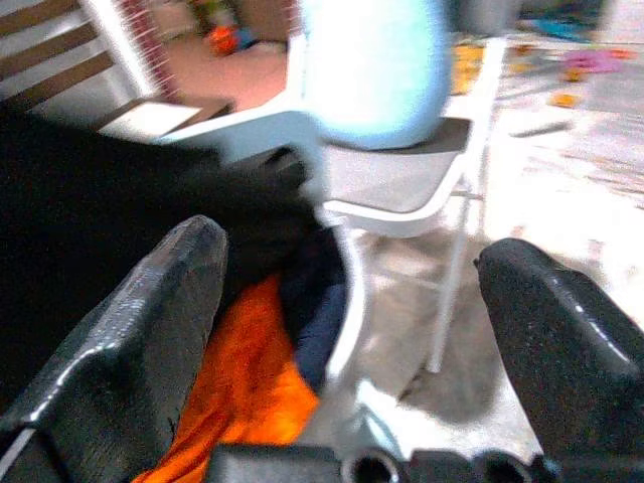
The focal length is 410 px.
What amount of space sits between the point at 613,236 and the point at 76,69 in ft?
4.901

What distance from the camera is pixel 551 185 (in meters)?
1.215

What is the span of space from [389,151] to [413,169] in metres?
0.080

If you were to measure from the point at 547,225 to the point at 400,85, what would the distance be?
0.662 meters

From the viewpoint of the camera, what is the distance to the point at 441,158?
2.410ft

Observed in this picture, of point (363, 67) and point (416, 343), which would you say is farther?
point (416, 343)

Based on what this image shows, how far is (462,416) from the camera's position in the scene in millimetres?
800

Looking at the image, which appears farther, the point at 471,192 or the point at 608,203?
the point at 608,203

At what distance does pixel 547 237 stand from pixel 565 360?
1.155 m

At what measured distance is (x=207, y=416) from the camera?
259 mm

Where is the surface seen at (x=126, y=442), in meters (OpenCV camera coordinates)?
(-0.030, 0.032, 0.064)

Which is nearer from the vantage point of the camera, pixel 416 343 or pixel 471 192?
pixel 471 192

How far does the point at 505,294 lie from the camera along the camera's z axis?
0.296 ft

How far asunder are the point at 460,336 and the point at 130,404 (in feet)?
3.105

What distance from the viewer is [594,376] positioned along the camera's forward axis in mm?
63

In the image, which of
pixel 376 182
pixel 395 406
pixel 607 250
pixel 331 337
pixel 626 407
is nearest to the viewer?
pixel 626 407

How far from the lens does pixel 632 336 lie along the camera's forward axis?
0.063 m

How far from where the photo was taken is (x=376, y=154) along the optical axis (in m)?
0.779

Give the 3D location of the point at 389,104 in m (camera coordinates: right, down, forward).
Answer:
(0.125, -0.241, 0.732)

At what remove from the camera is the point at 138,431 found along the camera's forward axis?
0.066 meters

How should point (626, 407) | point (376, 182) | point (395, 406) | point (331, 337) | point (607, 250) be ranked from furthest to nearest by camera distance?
point (607, 250)
point (395, 406)
point (376, 182)
point (331, 337)
point (626, 407)

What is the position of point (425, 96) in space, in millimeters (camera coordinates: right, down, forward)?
(183, -249, 712)

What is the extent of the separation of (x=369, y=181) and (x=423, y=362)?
17.08 inches
